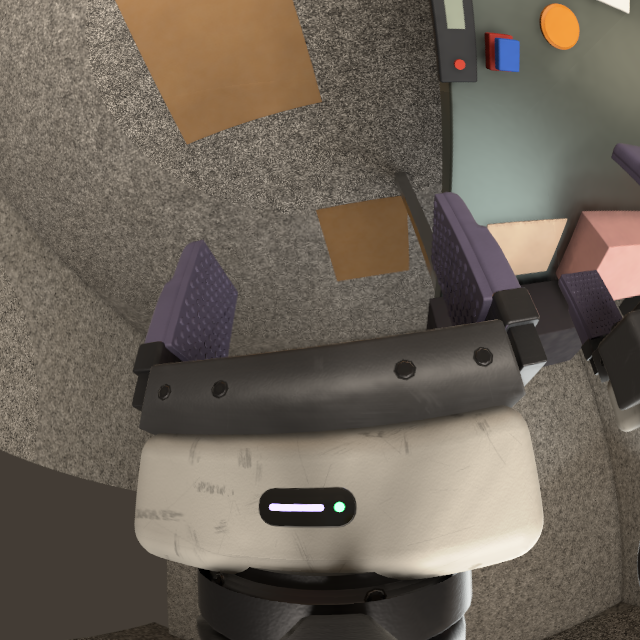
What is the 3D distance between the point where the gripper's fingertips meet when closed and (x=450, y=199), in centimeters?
5.6

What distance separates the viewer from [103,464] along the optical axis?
163.7cm

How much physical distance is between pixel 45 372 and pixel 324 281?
6.250 ft

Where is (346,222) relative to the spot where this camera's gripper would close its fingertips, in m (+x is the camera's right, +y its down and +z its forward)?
(0.133, -0.463, 1.367)

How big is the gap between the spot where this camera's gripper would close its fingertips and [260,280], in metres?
1.78

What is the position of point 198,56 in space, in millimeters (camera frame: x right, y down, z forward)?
(-449, -975, 771)

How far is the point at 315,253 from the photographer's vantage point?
168.3cm

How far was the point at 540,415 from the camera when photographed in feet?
5.67

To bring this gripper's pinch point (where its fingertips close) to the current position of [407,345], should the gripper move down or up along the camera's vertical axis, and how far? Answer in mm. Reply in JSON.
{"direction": "down", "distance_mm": 37}

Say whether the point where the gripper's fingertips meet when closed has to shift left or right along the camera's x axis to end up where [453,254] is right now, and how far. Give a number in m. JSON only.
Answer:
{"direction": "right", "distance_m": 0.044}

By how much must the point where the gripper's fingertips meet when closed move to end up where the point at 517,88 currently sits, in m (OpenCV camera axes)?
(0.307, -0.329, 0.181)

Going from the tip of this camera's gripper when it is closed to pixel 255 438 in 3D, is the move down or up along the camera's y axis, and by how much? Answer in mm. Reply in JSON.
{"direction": "down", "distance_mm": 57}

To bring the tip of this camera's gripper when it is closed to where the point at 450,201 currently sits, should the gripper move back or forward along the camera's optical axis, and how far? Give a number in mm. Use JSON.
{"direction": "back", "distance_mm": 29}

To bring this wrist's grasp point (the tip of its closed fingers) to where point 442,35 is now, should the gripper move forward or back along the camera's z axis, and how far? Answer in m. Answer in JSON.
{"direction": "forward", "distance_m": 0.128}

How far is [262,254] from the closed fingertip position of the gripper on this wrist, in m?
1.62

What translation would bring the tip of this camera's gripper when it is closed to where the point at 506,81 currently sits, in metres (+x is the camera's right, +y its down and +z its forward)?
(0.283, -0.332, 0.176)

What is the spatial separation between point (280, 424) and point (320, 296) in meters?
1.95

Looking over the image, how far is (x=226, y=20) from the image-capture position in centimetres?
66.7

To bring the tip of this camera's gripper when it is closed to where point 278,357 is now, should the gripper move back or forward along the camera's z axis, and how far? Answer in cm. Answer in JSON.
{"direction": "back", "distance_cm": 5.6}

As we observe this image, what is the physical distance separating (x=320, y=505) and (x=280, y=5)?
1.26 m
